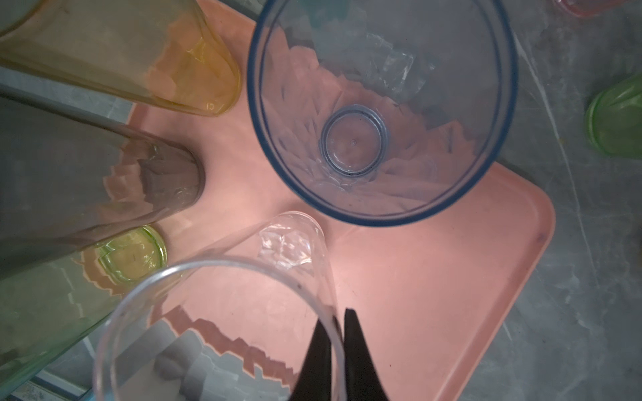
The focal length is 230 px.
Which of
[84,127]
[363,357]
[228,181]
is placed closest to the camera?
[363,357]

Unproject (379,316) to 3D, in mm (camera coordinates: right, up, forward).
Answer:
(43, -114, 222)

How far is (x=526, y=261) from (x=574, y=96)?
14.9 cm

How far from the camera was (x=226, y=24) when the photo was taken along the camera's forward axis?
197mm

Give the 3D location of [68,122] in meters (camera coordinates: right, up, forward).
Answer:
(-0.124, 0.031, 0.104)

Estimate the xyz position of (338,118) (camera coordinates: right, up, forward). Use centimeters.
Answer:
(0.3, 6.4, 20.6)

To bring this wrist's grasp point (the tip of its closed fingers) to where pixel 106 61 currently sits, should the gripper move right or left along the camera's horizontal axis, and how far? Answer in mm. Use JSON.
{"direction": "left", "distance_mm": 94}

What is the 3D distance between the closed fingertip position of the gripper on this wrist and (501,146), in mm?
86

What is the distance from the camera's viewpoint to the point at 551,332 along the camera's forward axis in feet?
0.74

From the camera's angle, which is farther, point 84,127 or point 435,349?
point 435,349

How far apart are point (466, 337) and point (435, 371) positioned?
4.5cm

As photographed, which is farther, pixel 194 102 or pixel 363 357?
pixel 194 102

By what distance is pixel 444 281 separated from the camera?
0.716ft

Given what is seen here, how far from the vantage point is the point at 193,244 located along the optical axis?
21.7cm

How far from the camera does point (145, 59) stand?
0.349 ft

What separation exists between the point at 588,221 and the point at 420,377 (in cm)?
21.7

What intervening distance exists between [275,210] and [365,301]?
4.75 inches

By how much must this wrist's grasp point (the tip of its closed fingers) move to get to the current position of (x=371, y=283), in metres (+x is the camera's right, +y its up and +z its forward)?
(0.036, -0.031, 0.125)

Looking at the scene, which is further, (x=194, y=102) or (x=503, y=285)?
(x=503, y=285)

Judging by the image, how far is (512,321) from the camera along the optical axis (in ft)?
0.74

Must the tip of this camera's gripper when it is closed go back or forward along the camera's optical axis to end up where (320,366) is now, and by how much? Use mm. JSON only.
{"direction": "back", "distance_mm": 29}

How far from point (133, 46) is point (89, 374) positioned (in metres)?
0.32

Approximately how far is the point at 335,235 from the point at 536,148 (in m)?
0.20

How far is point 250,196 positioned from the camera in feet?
0.70

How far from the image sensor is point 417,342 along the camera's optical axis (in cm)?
22.4

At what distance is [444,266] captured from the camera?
21.7cm

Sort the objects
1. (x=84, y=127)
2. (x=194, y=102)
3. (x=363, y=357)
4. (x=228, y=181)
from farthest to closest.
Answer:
(x=228, y=181)
(x=194, y=102)
(x=84, y=127)
(x=363, y=357)
